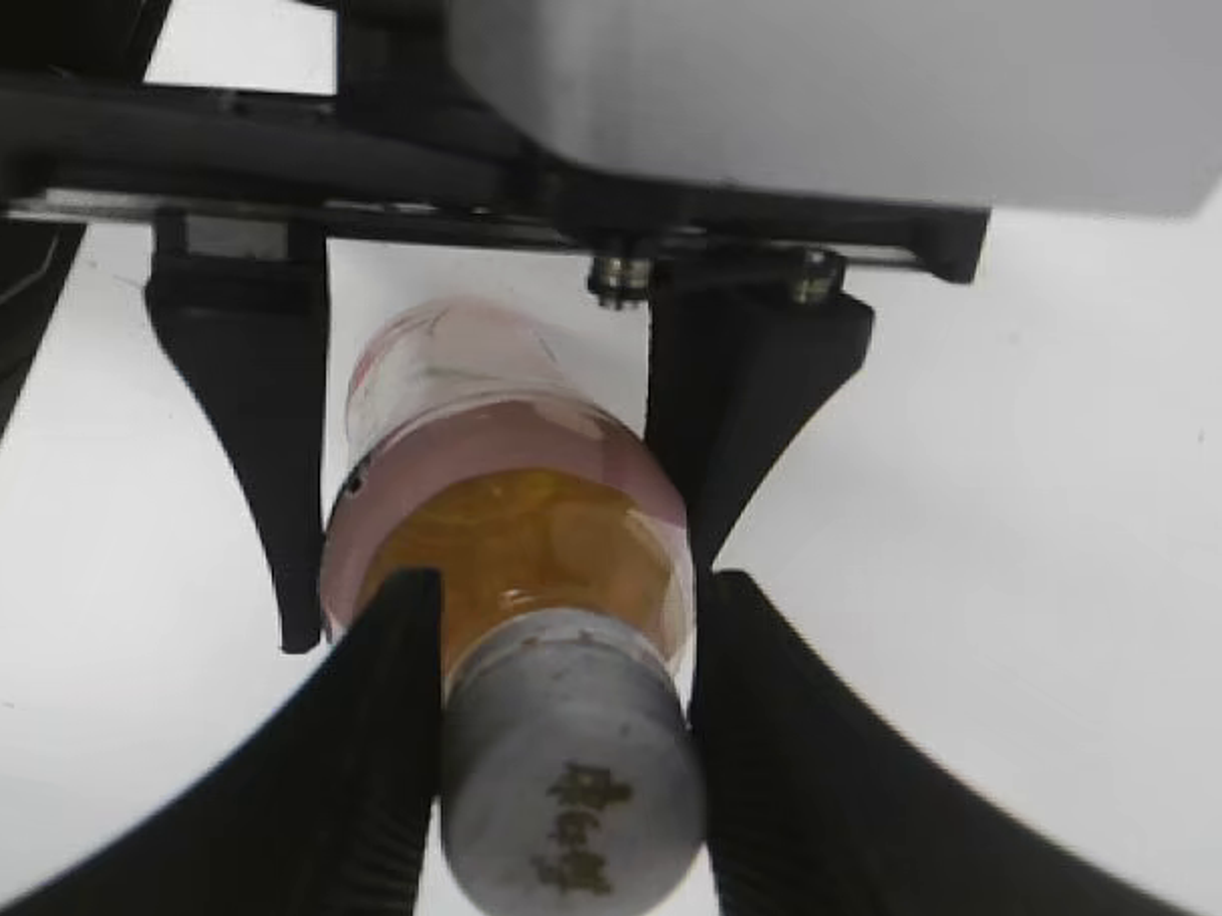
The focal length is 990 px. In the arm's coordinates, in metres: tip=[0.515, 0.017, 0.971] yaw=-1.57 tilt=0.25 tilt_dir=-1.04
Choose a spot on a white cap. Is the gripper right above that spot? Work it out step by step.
White cap: at (574, 816)
Going straight down, the gripper lands at: (572, 654)
Error right in the image ≈ -0.006 m
Error up in the image ≈ -0.003 m
Image right, in the arm's axes = (cos(yaw), sin(yaw)) = (cos(-1.57), sin(-1.57)) = (0.001, -1.000)
Image up, in the arm's axes = (-sin(yaw), cos(yaw)) = (1.000, 0.001)
Move = error right * image right + error up * image up = -0.006 * (0.001, -1.000) + (-0.003) * (1.000, 0.001) = (-0.003, 0.006) m
Target = tip + move = (0.515, 0.017) + (-0.003, 0.006) = (0.512, 0.023) m
Length of the move = sqrt((-0.003)^2 + 0.006^2) = 0.007 m
Lined up (within 0.02 m)? 0.007 < 0.02, so yes
